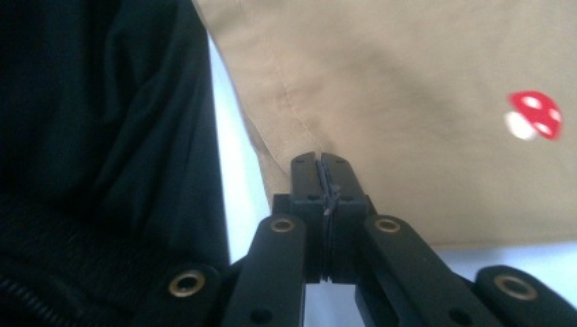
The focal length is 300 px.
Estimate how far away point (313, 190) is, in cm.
7.9
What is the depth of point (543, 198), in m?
0.092
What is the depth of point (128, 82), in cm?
16.0
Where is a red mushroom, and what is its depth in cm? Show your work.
Pixel: (535, 106)
Opposite edges: (534, 91), (534, 135)
Span in pixels = 135 - 91 = 44 px
Actual span ~ 1.6 cm
Distance from the camera = focal length * actual span / span in pixels = 300 * 1.6 / 44 = 10.9 cm
